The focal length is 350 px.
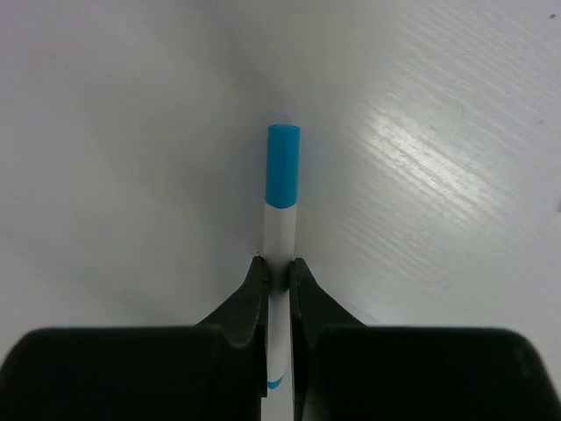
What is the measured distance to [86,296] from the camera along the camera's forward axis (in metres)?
0.178

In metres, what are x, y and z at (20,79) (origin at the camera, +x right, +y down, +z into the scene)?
(-0.113, -0.058, 0.145)

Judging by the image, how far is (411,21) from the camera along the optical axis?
0.402ft

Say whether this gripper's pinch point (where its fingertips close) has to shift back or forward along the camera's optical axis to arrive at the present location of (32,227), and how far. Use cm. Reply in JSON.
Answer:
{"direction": "forward", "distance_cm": 1.9}

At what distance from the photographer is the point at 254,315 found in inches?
3.38

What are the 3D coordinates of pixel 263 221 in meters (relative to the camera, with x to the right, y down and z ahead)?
(-0.010, 0.003, 0.154)

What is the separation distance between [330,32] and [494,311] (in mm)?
139

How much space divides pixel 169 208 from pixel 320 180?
0.227 ft

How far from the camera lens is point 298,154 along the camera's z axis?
0.131m

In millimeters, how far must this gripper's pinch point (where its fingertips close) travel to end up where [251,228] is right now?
21

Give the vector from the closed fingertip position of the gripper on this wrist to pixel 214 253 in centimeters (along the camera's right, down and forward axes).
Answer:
(-3.1, -0.3, 1.3)

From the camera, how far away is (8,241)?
0.172 m

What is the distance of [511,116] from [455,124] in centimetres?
2.0

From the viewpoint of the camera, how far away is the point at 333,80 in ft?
0.432

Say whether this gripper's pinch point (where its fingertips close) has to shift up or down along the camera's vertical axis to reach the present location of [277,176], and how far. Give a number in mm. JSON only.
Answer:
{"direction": "up", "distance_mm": 36}

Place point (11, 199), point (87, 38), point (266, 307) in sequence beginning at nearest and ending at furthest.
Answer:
point (266, 307) → point (87, 38) → point (11, 199)

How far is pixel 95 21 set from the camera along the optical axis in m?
0.134

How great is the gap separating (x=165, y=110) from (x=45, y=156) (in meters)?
0.063

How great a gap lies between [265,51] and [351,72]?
0.034 meters

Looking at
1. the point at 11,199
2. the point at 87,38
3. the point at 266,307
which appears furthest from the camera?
the point at 11,199

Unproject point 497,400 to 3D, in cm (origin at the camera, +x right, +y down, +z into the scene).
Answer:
(1.9, 1.6, 3.0)

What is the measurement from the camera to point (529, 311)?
15.4 centimetres

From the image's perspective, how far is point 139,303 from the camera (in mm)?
175

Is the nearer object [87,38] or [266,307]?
[266,307]

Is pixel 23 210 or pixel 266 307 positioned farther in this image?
pixel 23 210

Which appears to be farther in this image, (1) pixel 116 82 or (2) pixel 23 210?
(2) pixel 23 210
